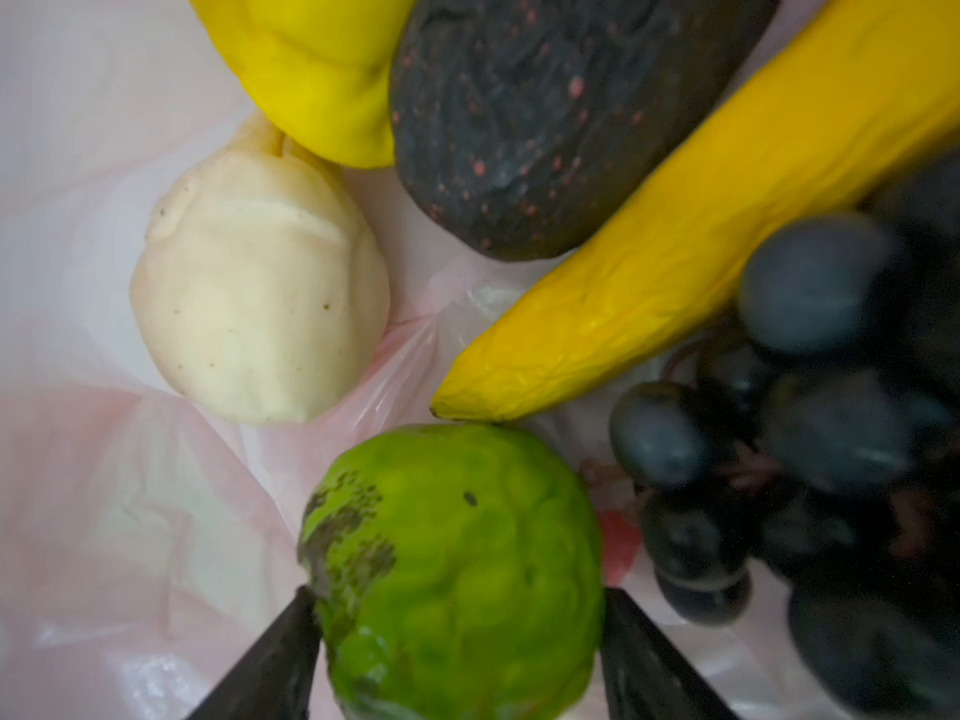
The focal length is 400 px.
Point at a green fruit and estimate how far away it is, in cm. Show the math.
Pixel: (450, 536)
Edges: (308, 572), (600, 572)
Size in pixels = 600 - 308 = 292 px
Actual size ~ 5.8 cm
Distance = focal length * actual size / size in pixels = 400 * 5.8 / 292 = 7.9 cm
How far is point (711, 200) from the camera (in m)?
0.065
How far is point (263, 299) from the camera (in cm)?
9.2
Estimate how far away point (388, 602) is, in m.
0.068
